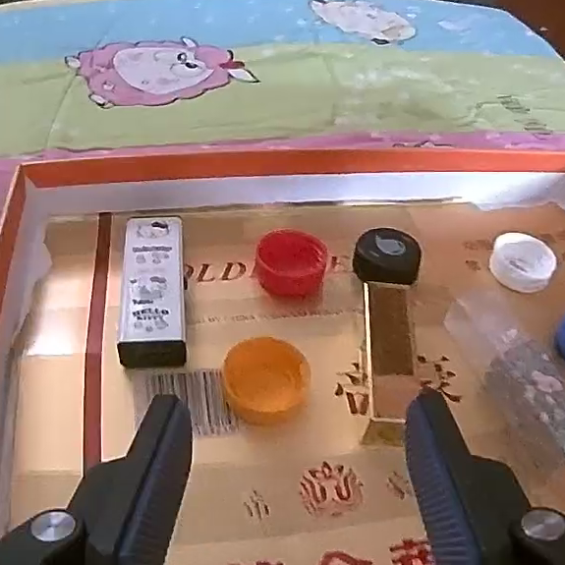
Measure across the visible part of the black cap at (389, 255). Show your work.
Actual span ≈ 2.9 cm
Edge pixels: (354, 252), (421, 258)
Span in pixels = √((421 - 354)² + (258 - 252)²) = 67 px
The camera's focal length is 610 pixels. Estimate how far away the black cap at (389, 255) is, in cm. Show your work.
Distance from the camera = focal length × actual span / span in pixels = 610 × 2.9 / 67 = 26.4 cm
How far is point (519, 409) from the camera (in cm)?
20.5
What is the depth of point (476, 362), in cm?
23.1
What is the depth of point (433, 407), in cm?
11.1
